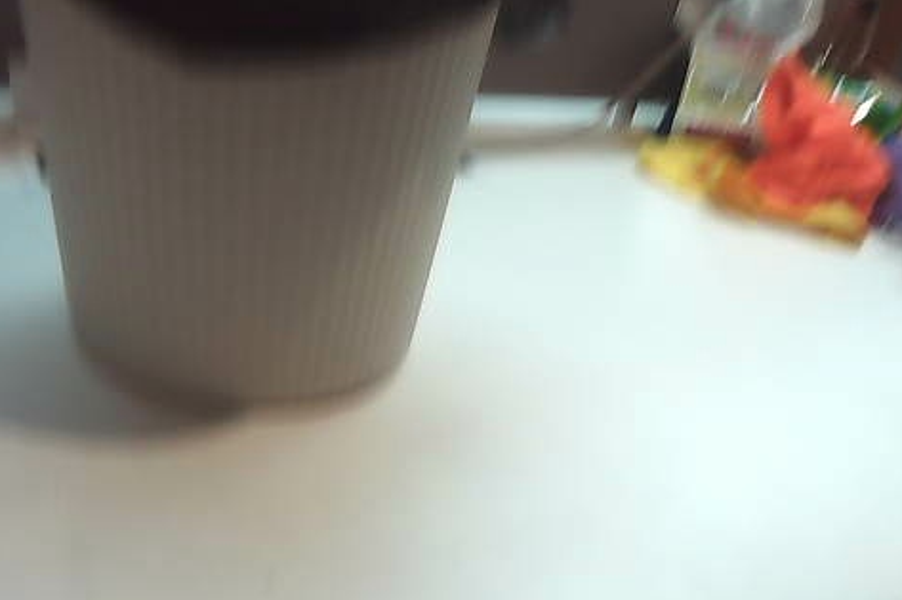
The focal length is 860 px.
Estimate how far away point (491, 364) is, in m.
0.554
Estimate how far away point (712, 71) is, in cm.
96.7
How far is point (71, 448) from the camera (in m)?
0.408
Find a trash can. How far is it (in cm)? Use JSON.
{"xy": [252, 193], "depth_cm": 37.5}
